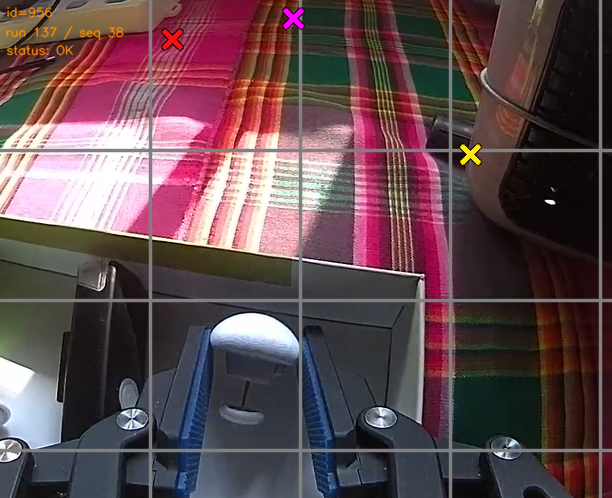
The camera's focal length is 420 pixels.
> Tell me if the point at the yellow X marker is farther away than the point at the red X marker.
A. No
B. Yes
A
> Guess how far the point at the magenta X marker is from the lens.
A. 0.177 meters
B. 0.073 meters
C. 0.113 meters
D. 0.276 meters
D
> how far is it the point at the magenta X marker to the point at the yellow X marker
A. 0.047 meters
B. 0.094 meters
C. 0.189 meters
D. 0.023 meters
C
